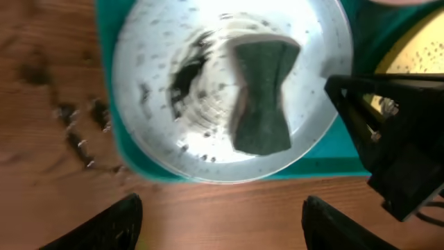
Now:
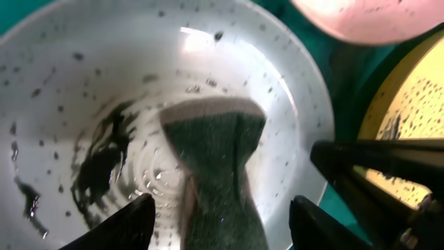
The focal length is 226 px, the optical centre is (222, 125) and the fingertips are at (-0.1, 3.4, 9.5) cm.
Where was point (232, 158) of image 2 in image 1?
[275, 74]
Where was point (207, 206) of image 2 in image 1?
[255, 105]
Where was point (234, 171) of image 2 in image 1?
[275, 83]
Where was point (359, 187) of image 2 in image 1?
[360, 112]
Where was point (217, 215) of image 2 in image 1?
[261, 110]
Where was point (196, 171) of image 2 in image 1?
[251, 82]
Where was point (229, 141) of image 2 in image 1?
[275, 60]
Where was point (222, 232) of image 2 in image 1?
[262, 122]
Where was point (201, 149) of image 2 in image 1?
[257, 64]
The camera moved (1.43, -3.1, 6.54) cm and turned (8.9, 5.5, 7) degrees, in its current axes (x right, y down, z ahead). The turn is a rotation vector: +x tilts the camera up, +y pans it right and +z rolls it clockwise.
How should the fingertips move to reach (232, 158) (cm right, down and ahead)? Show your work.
Same point in image 1: (275, 74)
Lens distortion: small
With the camera's turn undone = (275, 74) rotated by (-8.9, -5.5, -7) degrees = (247, 106)
Shift in y = 106 − 158 = -52 px
Pixels from centre = 106 − 125 = -19 px
Depth = (focal length × move down − pixels from centre × move ahead) / shift = (226 × (-3.1) − (-19) × 6.54) / (-52) = (-700.6 − (-124.26)) / (-52) = -576.34 / (-52) = 11.1 cm
Right of the camera = (x − centre x) × depth / focal length = (232 − 222) × 11.1 / 226 = 0.5 cm
Down from the camera = (y − centre y) × depth / focal length = (158 − 125) × 11.1 / 226 = 1.6 cm
Offset = (right, down, depth) − fingertips = (0.5, 1.6, 11.1) − (-0.1, 3.4, 9.5) = (0.6, -1.8, 1.6) cm
Is that point where the fingertips would close? no
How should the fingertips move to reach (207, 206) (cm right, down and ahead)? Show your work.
Same point in image 1: (255, 105)
Lens distortion: small
With the camera's turn undone = (255, 105) rotated by (-8.9, -5.5, -7) degrees = (233, 138)
Shift in y = 138 − 206 = -68 px
Pixels from centre = 138 − 125 = 13 px
Depth = (focal length × move down − pixels from centre × move ahead) / shift = (226 × (-3.1) − 13 × 6.54) / (-68) = (-700.6 − 85.02) / (-68) = -785.62 / (-68) = 11.6 cm
Right of the camera = (x − centre x) × depth / focal length = (207 − 222) × 11.6 / 226 = -0.8 cm
Down from the camera = (y − centre y) × depth / focal length = (206 − 125) × 11.6 / 226 = 4.2 cm
Offset = (right, down, depth) − fingertips = (-0.8, 4.2, 11.6) − (-0.1, 3.4, 9.5) = (-0.7, 0.8, 2.1) cm
Is that point where the fingertips would close? no
